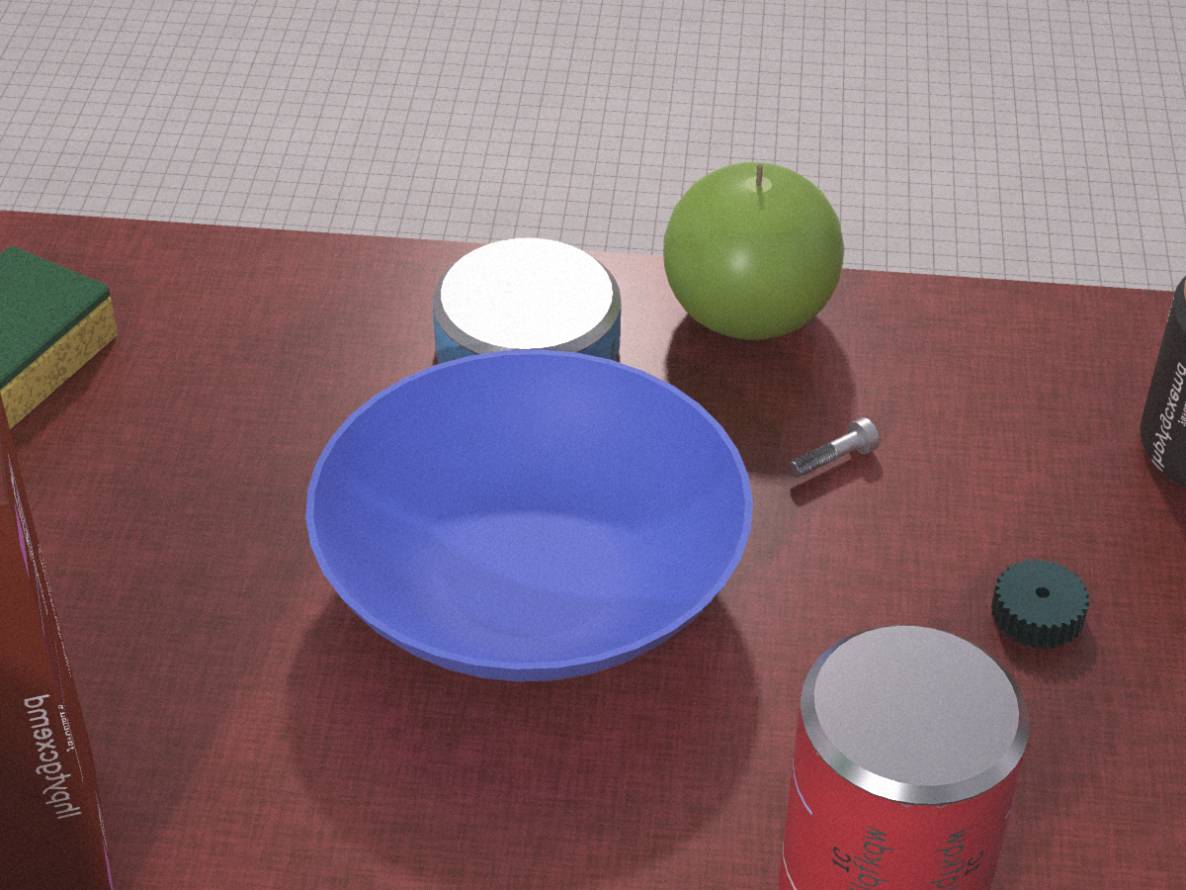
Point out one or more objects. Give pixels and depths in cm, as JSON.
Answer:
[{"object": "can", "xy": [902, 764], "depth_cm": 65.9}, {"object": "bolt", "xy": [855, 439], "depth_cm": 90.8}]

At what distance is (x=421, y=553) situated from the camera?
86.6 cm

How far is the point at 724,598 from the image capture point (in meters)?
0.856

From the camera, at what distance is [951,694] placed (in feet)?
2.229

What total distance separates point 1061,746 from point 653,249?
65.08 inches

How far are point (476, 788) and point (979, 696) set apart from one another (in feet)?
0.675

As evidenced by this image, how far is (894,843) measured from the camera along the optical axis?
2.194ft

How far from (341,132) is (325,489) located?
1.793 m

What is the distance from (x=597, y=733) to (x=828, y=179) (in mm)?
1786

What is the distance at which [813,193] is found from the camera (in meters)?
0.938

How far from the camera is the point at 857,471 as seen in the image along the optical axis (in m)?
0.910

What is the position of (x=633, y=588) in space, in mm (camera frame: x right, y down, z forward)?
(16, 59, 853)

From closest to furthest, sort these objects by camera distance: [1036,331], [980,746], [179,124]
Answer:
[980,746] < [1036,331] < [179,124]

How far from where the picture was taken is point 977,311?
0.988 meters

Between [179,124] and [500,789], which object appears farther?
[179,124]

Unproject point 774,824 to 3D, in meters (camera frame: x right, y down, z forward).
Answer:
(0.067, 0.141, 0.776)

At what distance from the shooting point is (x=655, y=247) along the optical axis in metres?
2.419

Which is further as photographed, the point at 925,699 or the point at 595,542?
the point at 595,542
